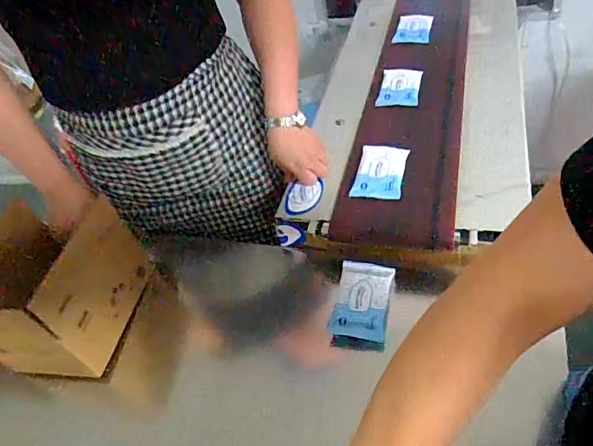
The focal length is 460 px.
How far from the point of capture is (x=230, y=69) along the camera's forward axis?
908 mm

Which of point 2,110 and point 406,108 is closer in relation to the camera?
point 2,110

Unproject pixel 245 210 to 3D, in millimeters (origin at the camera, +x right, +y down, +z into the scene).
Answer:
(-110, -27, 1010)

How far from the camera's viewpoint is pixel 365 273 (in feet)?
2.50

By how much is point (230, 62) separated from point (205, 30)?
0.244 feet

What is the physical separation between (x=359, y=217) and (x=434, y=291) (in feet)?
0.63

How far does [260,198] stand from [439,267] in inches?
16.16

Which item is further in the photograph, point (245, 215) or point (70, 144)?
point (245, 215)

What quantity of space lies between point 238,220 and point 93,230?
28.7 centimetres

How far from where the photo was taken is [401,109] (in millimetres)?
1063

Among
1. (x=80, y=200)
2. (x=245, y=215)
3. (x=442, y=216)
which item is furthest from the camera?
(x=245, y=215)

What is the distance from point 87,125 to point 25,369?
0.43 m

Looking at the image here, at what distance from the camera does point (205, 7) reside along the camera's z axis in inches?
35.15

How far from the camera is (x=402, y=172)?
838 mm

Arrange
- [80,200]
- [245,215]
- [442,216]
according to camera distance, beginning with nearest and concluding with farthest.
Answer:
1. [442,216]
2. [80,200]
3. [245,215]

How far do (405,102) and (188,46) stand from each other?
0.50 meters

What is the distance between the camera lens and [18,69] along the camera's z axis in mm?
823

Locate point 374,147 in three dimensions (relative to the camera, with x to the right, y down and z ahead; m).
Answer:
(0.157, -0.151, 0.903)

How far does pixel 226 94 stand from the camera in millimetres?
889

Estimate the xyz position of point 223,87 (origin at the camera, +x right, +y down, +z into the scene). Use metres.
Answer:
(-0.135, -0.257, 0.884)

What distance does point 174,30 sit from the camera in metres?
0.82

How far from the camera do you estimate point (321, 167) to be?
0.89 m

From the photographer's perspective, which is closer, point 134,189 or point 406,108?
point 134,189
